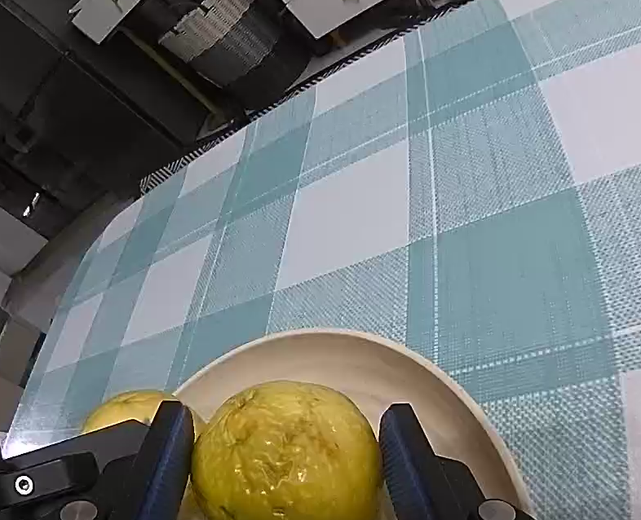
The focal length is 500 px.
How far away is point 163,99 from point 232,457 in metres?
2.349

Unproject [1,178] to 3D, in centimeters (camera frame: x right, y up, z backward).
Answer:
(-201.8, 56.1, -270.6)

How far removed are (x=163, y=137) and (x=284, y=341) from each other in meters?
2.195

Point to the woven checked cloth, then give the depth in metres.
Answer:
(628, 156), 0.174 metres

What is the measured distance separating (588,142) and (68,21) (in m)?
2.361

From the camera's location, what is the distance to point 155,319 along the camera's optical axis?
0.347 meters

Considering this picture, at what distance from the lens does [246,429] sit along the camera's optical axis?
4.66 inches

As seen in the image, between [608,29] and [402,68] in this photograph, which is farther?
[402,68]

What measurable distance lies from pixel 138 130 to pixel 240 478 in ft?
7.703

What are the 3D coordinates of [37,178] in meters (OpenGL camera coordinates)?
(-1.703, 0.521, -2.670)

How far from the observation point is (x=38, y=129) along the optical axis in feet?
7.478

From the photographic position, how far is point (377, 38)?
1.591m

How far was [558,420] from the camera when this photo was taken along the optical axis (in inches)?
5.48

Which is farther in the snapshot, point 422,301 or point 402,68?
point 402,68

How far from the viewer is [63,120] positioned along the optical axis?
2.209 m

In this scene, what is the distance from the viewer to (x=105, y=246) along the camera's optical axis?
0.527 metres

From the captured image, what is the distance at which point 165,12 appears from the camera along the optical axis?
1.870 metres

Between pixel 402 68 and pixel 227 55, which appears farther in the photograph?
pixel 227 55
